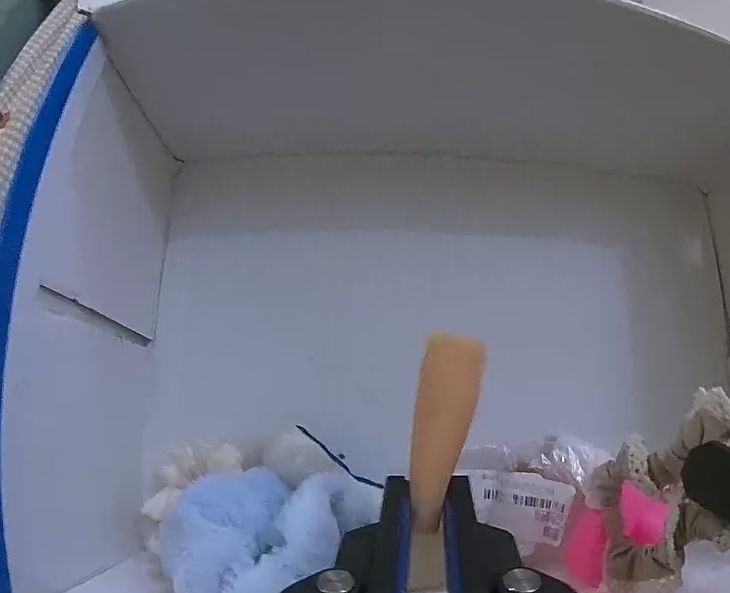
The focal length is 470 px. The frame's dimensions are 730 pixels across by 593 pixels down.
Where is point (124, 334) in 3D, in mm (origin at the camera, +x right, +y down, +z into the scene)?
(-116, 14, 205)

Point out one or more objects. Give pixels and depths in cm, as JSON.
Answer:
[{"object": "orange sponge strip", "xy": [447, 420], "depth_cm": 11.1}, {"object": "white box", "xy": [353, 75], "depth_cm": 19.8}, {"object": "barcode label", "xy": [525, 496], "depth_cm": 18.7}, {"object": "hot pink plush", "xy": [592, 533], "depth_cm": 15.2}]

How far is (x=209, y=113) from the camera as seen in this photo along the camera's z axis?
0.724ft

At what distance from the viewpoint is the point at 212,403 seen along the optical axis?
22.0 cm

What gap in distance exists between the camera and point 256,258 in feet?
0.794

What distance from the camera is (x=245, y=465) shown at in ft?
0.684

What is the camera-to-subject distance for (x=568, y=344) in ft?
0.725

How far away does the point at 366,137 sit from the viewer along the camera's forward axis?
244mm

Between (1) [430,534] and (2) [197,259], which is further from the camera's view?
(2) [197,259]

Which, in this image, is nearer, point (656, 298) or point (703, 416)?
point (703, 416)

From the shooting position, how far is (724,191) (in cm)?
22.6

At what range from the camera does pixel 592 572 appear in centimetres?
14.8

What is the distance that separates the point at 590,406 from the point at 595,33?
0.579 feet

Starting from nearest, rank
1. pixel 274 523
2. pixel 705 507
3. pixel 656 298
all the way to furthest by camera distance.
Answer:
1. pixel 705 507
2. pixel 274 523
3. pixel 656 298

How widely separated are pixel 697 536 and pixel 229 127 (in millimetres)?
272

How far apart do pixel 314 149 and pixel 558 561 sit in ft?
0.803

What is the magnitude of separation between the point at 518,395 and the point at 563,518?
0.207 ft

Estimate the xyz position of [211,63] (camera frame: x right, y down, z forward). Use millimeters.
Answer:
(-71, -106, 187)
